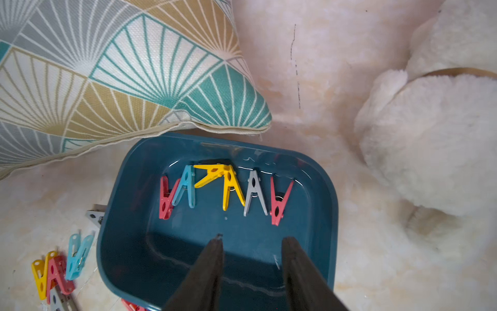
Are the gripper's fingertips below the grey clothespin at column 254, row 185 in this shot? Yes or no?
Yes
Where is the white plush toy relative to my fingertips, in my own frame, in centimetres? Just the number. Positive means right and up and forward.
(13.6, 4.2, 6.7)
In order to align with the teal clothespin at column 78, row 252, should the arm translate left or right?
left
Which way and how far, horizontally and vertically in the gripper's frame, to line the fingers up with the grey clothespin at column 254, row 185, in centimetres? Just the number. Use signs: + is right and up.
(0.4, -5.3)
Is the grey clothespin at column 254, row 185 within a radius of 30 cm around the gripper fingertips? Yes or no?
Yes
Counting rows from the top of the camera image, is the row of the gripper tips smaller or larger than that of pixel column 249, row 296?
Smaller
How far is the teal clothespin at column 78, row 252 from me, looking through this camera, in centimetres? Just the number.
25.4
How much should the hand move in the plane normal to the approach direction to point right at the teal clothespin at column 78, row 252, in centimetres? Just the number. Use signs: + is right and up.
(-25.2, -14.6)
